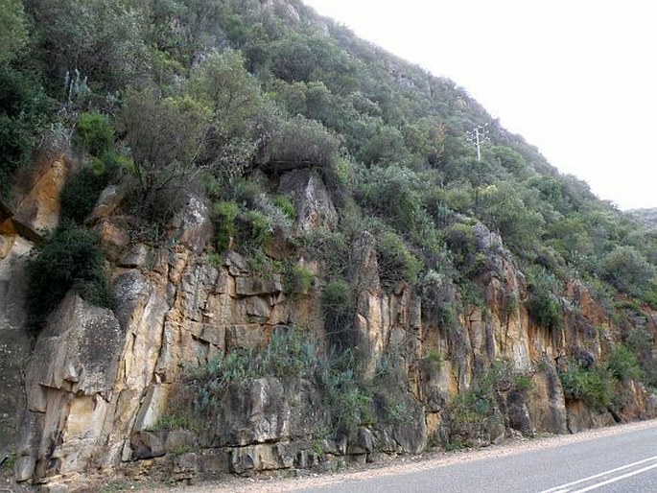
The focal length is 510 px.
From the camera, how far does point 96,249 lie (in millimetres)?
11359

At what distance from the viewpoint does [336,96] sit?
1061 inches

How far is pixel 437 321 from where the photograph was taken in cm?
1812

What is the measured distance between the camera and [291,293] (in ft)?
48.8

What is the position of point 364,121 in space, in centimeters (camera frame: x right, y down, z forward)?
(193, -662, 2673)

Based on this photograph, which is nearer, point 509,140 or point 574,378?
point 574,378

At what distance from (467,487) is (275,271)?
26.7 ft

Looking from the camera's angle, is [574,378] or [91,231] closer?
[91,231]

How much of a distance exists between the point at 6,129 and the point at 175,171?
148 inches

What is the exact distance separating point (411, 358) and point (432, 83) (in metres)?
46.5

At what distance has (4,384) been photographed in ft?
34.2

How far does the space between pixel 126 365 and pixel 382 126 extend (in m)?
19.6

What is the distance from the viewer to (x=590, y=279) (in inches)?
1160

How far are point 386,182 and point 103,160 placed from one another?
10.9m

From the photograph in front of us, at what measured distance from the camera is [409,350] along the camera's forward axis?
16.8 m

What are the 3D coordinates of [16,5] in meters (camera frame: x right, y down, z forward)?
(-7.36, -5.70, 11.94)

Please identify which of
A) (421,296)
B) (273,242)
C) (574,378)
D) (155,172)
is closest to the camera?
(155,172)

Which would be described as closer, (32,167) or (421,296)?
(32,167)

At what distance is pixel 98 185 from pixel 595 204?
4502cm

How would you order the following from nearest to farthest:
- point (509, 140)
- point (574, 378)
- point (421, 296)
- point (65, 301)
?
point (65, 301)
point (421, 296)
point (574, 378)
point (509, 140)

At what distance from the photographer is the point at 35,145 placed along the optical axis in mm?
12156

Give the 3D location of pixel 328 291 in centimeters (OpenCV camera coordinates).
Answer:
(0, 134, 1516)

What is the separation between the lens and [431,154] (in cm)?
3200
